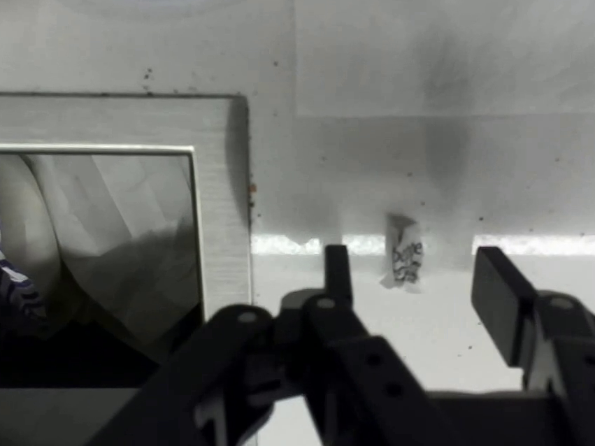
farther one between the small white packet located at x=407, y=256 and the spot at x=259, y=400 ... small white packet located at x=407, y=256
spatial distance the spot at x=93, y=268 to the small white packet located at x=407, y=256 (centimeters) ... 27
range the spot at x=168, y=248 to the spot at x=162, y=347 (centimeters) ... 9
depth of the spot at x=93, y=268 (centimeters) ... 37
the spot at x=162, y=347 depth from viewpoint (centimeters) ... 43
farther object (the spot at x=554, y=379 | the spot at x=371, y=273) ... spot at x=371, y=273
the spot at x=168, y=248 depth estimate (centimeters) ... 39
